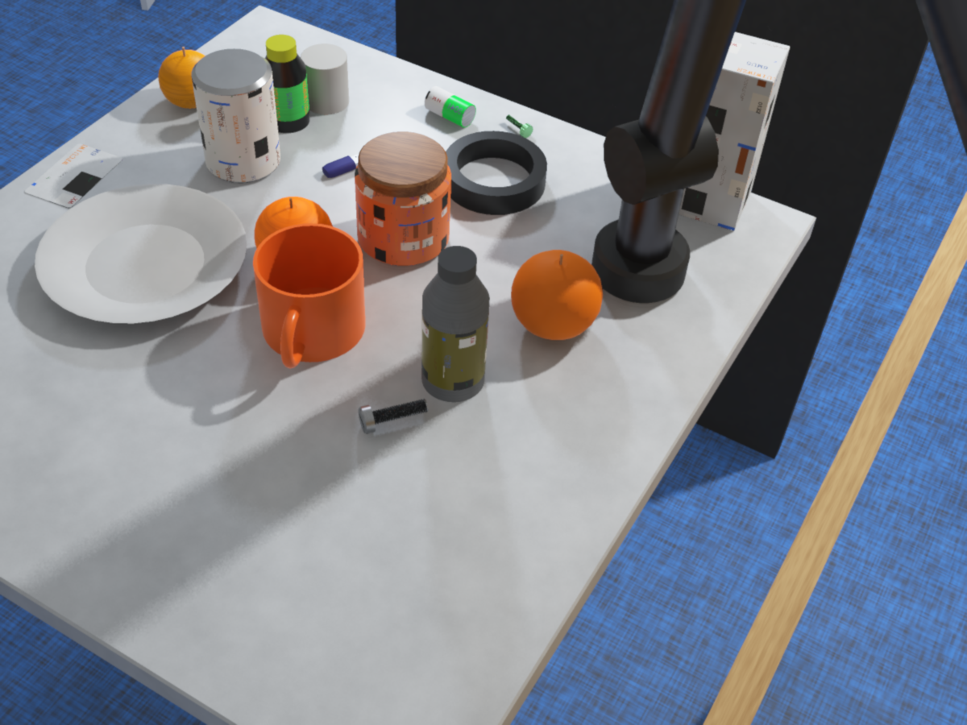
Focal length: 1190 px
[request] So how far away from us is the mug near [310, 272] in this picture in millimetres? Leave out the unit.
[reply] 1054
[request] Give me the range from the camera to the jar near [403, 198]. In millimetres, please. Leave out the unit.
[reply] 1037
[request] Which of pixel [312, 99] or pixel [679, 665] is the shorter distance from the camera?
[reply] pixel [312, 99]
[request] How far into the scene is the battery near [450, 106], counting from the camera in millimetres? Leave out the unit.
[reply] 1231
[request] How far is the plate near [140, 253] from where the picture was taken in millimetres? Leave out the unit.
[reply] 1088
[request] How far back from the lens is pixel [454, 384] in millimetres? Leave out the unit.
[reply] 972
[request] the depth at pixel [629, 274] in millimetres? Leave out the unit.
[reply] 1054
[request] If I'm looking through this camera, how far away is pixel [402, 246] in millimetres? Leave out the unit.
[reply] 1072
